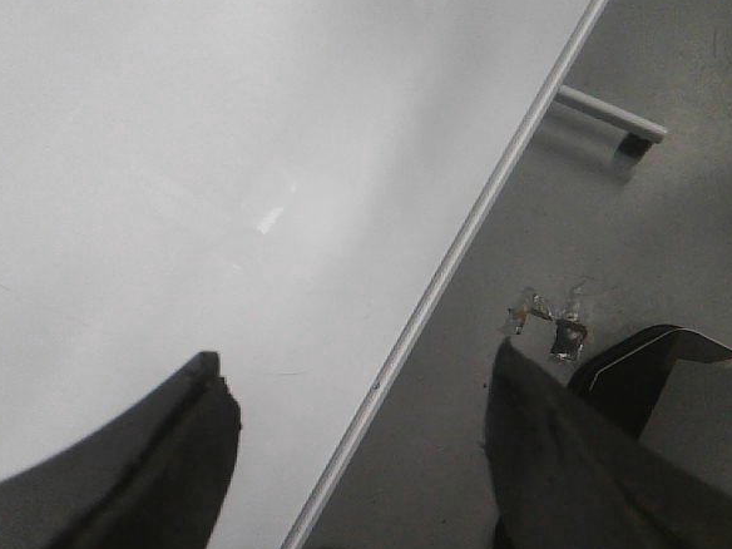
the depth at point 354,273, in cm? 38.7 centimeters
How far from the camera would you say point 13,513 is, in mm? 66 millimeters
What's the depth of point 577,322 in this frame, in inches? 44.2 inches
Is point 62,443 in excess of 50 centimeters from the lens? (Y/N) N
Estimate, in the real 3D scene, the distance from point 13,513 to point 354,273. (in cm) 32.3 centimeters
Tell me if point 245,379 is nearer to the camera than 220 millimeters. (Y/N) N
